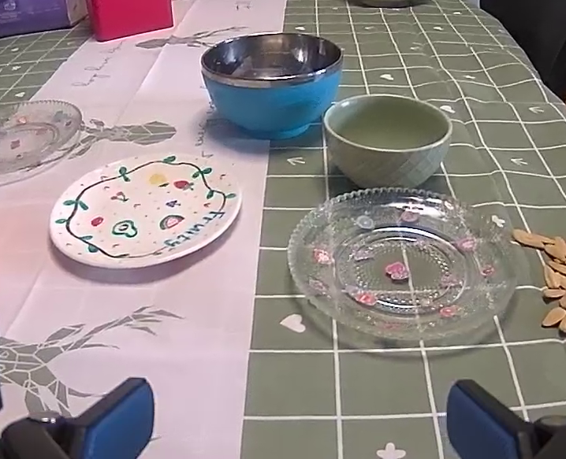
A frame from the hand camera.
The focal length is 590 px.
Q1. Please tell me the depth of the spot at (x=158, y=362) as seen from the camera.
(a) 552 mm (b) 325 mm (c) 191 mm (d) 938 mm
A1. b

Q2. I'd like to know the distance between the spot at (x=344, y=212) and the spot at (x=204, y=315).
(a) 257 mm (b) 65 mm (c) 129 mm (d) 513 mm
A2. c

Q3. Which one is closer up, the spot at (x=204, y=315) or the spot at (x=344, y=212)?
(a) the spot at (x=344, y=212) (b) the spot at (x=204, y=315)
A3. b

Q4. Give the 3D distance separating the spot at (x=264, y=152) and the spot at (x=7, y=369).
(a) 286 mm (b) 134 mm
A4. a

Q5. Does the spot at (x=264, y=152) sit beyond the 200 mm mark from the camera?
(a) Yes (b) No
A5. a

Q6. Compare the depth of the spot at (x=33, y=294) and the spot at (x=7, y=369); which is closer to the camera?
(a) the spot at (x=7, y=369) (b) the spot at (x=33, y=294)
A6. a

